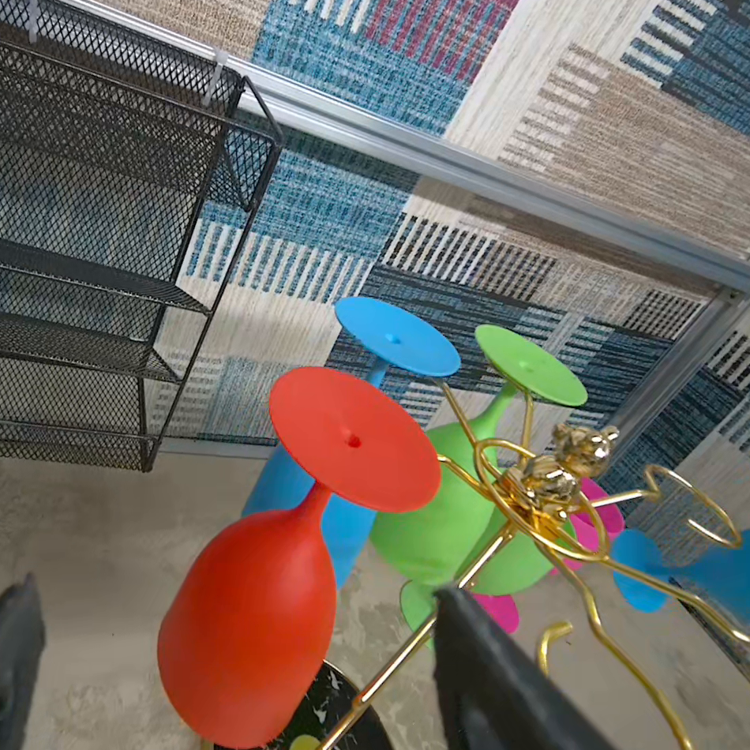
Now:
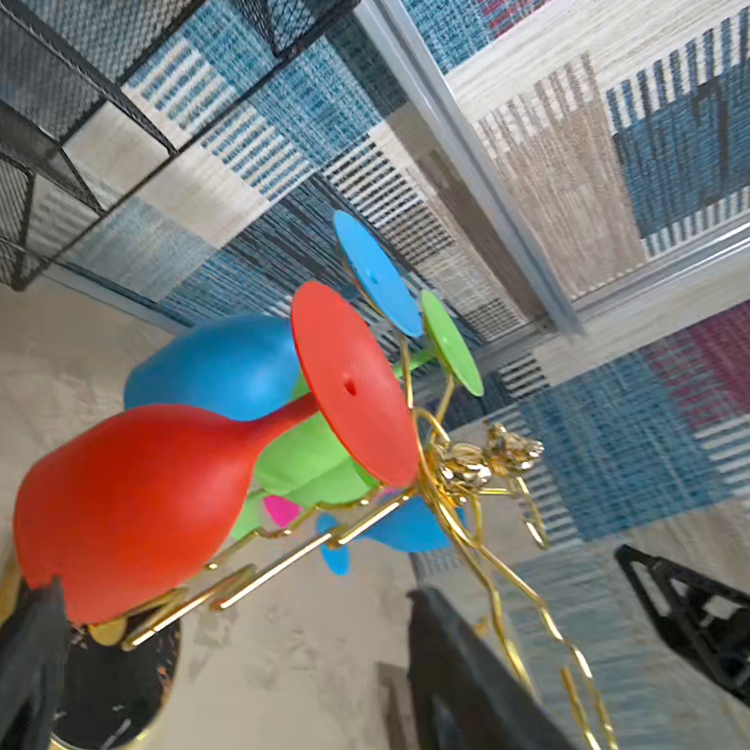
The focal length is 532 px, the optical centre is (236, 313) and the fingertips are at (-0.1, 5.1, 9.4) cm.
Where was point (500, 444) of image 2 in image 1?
[568, 442]
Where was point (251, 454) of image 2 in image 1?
[313, 534]
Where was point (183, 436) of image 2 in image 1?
[255, 542]
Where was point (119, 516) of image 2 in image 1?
[226, 628]
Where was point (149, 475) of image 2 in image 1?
[239, 587]
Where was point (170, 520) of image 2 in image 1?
[269, 619]
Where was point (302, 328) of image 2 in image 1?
[278, 407]
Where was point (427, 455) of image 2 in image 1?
[505, 482]
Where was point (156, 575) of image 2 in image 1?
[278, 674]
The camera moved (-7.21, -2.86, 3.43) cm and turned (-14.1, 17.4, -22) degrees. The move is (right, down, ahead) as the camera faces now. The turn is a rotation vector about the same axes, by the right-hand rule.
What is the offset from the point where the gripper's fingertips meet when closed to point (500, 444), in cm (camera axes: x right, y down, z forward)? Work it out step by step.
Match in image 1: (568, 442)
Lens distortion: small
Without the rotation = (568, 442) rotated by (14.1, -17.4, 22) degrees = (331, 373)
Shift in x = 331 - 500 = -169 px
Pixels from centre = 331 - 236 = 95 px
Depth = (focal length * move right - pixels from centre * move ahead) / shift = (532 * (-7.21) - 95 * 3.43) / (-169) = (-3835.72 - 325.85) / (-169) = -4161.57 / (-169) = 24.6 cm
Right of the camera: about 12.3 cm
Down from the camera: about 5.7 cm
From the fingertips = (right, down, depth) - fingertips = (12.3, 5.7, 24.6) - (-0.1, 5.1, 9.4) = (12.4, 0.6, 15.2) cm
Between the fingers? no
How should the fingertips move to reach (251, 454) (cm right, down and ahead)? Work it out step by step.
Match in image 1: (313, 534)
Lens distortion: small
Without the rotation = (313, 534) rotated by (14.1, -17.4, 22) degrees = (93, 379)
Shift in x = 93 - 251 = -158 px
Pixels from centre = 93 - 236 = -143 px
Depth = (focal length * move right - pixels from centre * move ahead) / shift = (532 * (-7.21) - (-143) * 3.43) / (-158) = (-3835.72 - (-490.49)) / (-158) = -3345.23 / (-158) = 21.2 cm
Right of the camera: about 0.6 cm
Down from the camera: about 5.3 cm
From the fingertips = (right, down, depth) - fingertips = (0.6, 5.3, 21.2) - (-0.1, 5.1, 9.4) = (0.7, 0.2, 11.8) cm
Between the fingers? no
